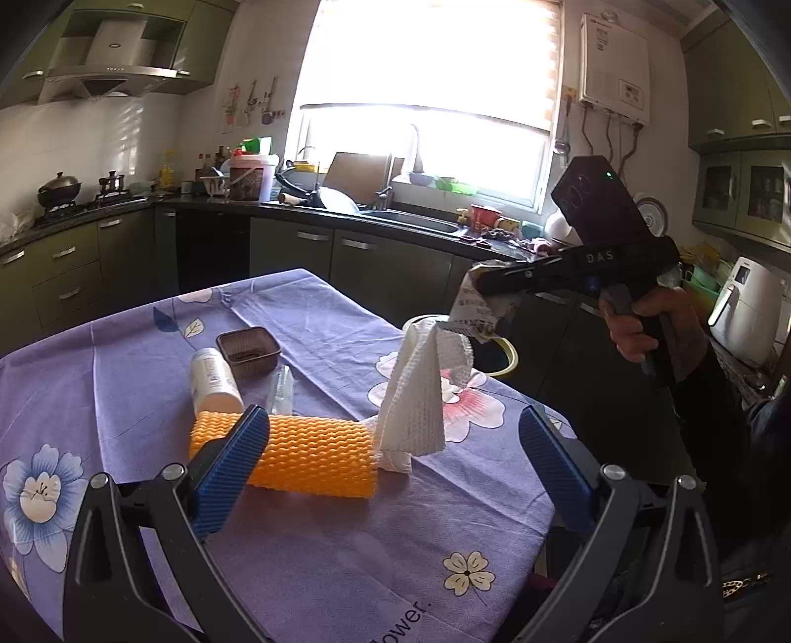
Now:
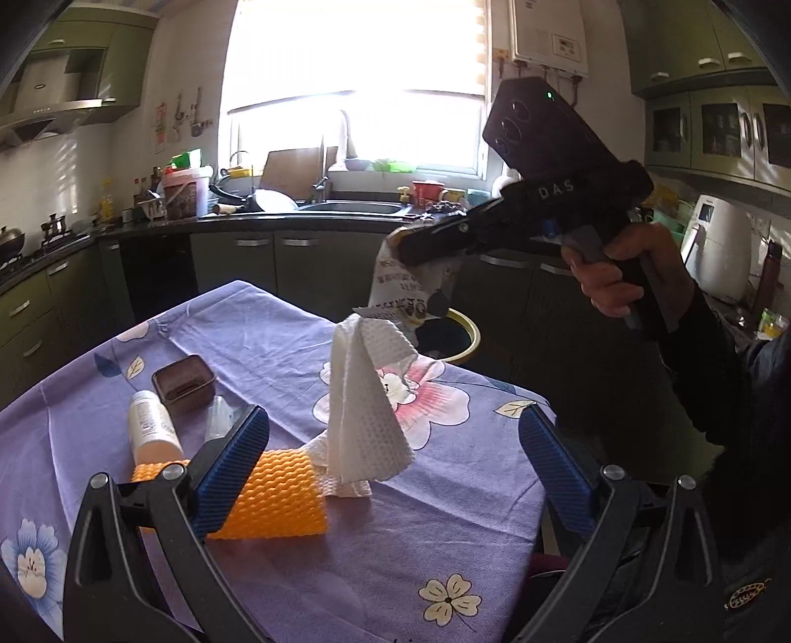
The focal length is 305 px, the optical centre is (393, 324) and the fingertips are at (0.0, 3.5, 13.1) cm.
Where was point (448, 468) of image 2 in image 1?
[481, 462]
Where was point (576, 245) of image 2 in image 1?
[610, 299]
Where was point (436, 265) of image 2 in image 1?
[503, 298]
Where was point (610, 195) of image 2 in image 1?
[641, 266]
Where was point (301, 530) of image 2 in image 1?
[348, 492]
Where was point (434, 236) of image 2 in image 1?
[506, 277]
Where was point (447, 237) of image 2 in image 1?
[515, 279]
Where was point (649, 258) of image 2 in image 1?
[668, 318]
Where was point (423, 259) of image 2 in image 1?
[495, 292]
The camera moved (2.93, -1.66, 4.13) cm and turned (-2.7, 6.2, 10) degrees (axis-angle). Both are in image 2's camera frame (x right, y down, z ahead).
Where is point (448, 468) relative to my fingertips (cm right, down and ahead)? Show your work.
In image 1: (481, 462)
Lens distortion: significant, but it mostly cancels in the depth
Corrected for the turn = (481, 462) rotated by (2.7, -6.2, -10) degrees = (465, 428)
Parallax in y = 428 - 468 = -40 px
Pixels from centre = 428 - 324 = 104 px
Depth = (focal length * move down - pixels from centre * move ahead) / parallax = (305 * (-1.66) - 104 * 4.13) / (-40) = (-506.3 - 429.52) / (-40) = -935.82 / (-40) = 23.4 cm
Right of the camera ≈ 4.6 cm
Down from the camera ≈ 12.2 cm
Offset = (right, down, depth) - fingertips = (4.6, 12.2, 23.4) - (0.0, 3.5, 13.1) = (4.6, 8.7, 10.3) cm
Would closing now pinch that exact spot? no
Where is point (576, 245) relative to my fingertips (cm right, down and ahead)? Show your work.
In image 1: (610, 299)
Lens distortion: too large to triangulate
Depth by eye ≈ 18.1 cm
Right of the camera ≈ 12.8 cm
Down from the camera ≈ -5.5 cm
Offset = (right, down, depth) - fingertips = (12.8, -5.5, 18.1) - (0.0, 3.5, 13.1) = (12.8, -9.0, 5.0) cm
Would closing now pinch that exact spot? no
